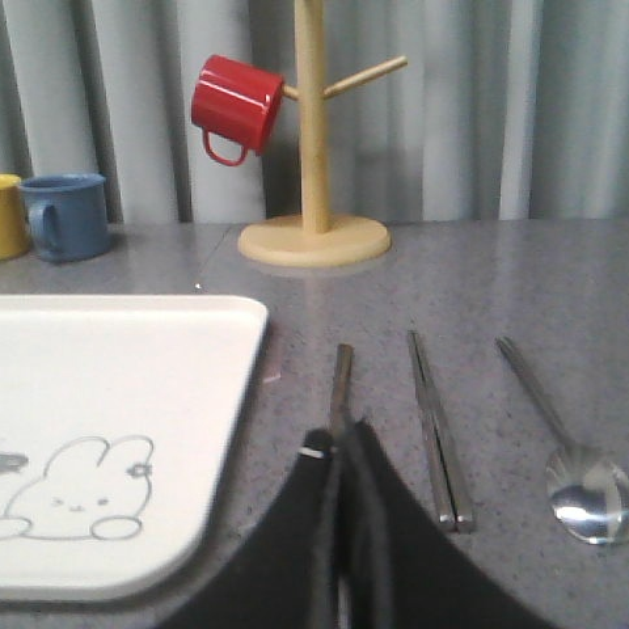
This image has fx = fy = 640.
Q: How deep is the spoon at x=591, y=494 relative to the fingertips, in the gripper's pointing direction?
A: about 13.2 cm
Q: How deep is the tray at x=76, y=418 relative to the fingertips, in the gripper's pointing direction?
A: about 19.8 cm
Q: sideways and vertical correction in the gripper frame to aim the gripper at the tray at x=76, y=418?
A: left 13.7 cm, then down 10.7 cm
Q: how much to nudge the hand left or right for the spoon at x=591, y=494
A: right 10.7 cm
